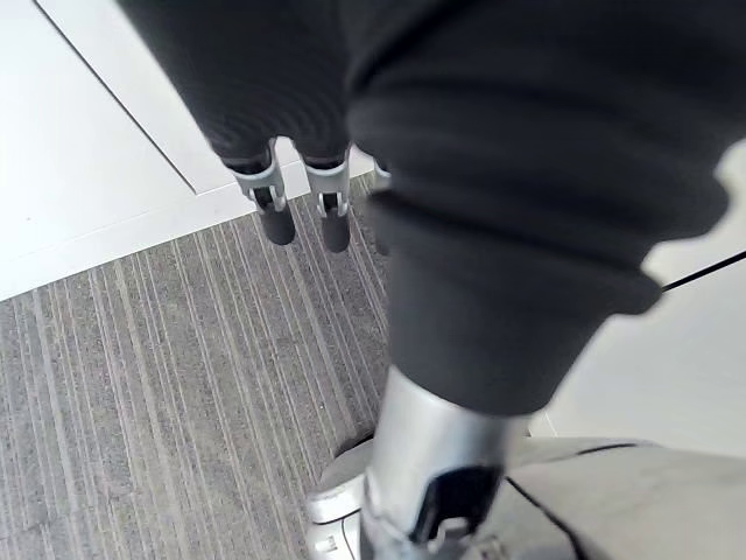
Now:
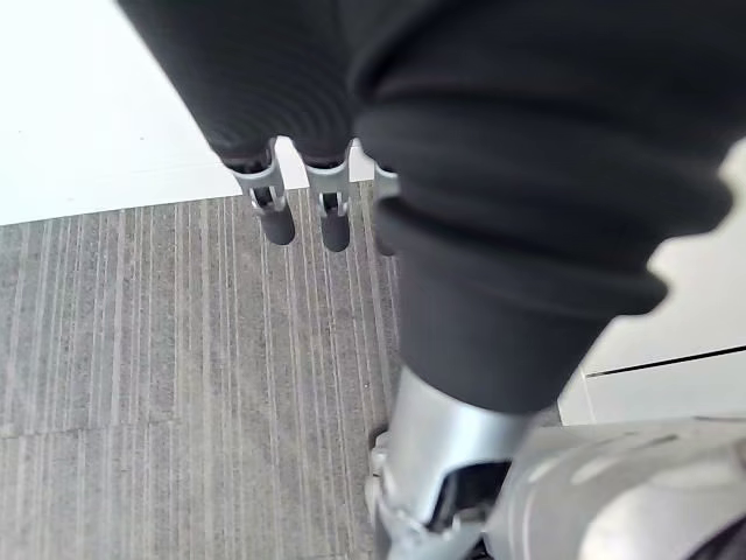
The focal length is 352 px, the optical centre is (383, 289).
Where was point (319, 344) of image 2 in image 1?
[266, 377]
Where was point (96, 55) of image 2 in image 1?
out of view
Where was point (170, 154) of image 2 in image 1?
[64, 224]
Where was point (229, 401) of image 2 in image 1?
[186, 458]
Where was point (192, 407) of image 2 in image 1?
[151, 473]
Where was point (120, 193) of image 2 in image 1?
[26, 273]
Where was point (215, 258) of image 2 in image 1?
[141, 316]
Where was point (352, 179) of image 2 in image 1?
hidden
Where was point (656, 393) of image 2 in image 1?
hidden
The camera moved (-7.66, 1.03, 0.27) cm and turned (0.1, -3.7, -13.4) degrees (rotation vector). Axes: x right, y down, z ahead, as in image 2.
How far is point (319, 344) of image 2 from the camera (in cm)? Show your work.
Match in image 1: (266, 377)
Lens distortion: small
Without the rotation = (266, 377) rotated by (-0.1, 3.7, 13.4) degrees = (274, 350)
Shift in x = 274 - 319 = -45 px
Pixels from centre = 274 - 383 = -109 px
Depth = (focal length · move right - pixels from centre · move ahead) / shift = (352 · (-7.66) - (-109) · 0.27) / (-45) = (-2696.32 - (-29.43)) / (-45) = -2666.89 / (-45) = 59.3 cm
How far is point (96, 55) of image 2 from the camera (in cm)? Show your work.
Match in image 1: out of view, so can't triangulate
Estimated depth ≈ 40.8 cm
